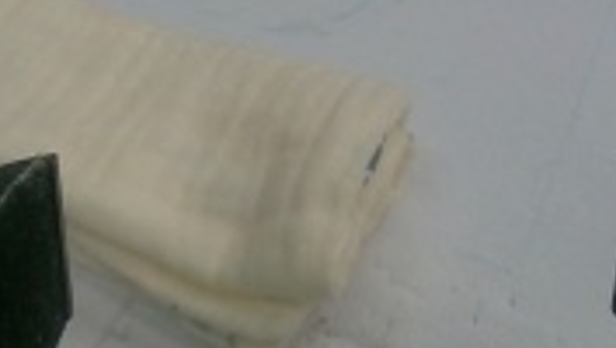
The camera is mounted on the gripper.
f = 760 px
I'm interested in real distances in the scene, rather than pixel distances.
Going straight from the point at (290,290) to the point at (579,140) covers 10.4 cm.
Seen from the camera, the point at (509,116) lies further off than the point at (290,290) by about 6.5 cm.
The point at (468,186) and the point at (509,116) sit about 3.0 cm from each other.
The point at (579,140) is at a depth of 21.1 cm.
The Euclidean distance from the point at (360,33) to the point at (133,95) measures 8.3 cm.
